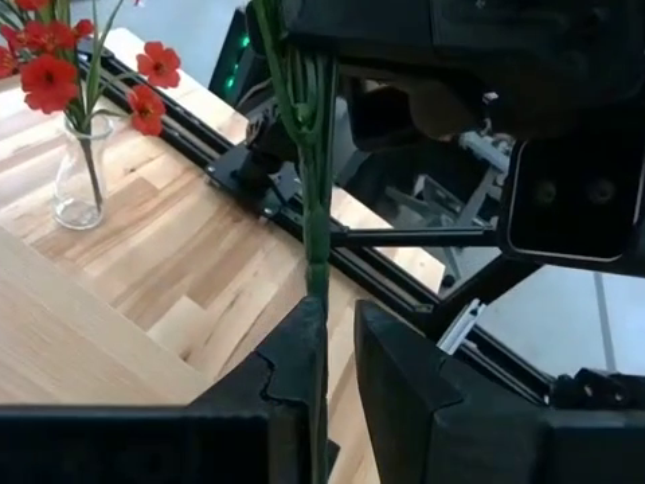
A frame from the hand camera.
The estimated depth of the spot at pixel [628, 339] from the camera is 2790 millimetres.
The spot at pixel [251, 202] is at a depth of 644 millimetres.
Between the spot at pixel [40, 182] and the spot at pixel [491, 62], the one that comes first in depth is the spot at pixel [491, 62].
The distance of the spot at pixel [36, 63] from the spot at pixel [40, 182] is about 257 millimetres.
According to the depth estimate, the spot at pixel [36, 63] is 308 millimetres from the camera.
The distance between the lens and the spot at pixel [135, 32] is 2362 millimetres.
